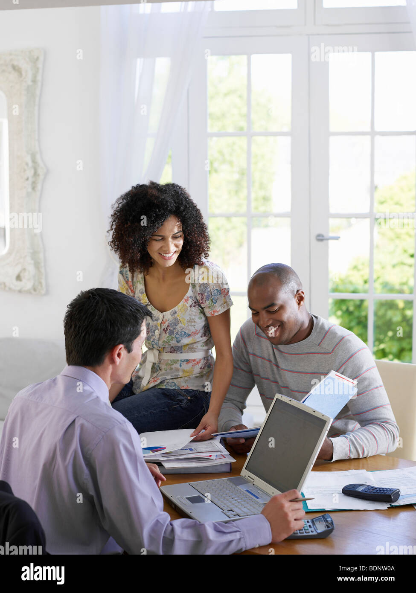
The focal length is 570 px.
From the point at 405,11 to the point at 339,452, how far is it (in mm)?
2580

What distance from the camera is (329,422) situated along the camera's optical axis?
1.22 m

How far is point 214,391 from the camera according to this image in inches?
79.2

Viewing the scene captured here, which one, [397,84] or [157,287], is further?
[397,84]

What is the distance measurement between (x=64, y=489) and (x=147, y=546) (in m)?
0.19

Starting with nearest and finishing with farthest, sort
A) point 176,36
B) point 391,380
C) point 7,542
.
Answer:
1. point 7,542
2. point 391,380
3. point 176,36

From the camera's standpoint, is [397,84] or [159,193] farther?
[397,84]

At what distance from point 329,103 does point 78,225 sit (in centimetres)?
160

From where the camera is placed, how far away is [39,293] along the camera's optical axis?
3.47 meters

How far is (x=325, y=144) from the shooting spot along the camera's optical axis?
10.4ft

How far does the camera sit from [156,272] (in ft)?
7.38

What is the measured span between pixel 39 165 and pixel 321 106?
5.45 ft

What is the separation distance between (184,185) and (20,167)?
3.25ft

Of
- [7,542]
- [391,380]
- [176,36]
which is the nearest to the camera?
[7,542]

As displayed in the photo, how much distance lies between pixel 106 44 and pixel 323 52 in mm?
1197

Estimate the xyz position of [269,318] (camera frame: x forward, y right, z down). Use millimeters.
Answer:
(1824, 197, 71)

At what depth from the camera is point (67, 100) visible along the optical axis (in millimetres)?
3342

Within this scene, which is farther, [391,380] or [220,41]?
[220,41]

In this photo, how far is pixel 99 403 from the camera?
1.15m

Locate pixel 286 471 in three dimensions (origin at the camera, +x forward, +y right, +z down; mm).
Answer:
(1297, 178, 396)

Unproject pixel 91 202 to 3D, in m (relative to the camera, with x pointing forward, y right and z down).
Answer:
(3.37, -0.69, -0.55)

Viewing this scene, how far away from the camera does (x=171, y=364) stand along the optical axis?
2.18m

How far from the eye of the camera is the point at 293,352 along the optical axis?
1842 mm
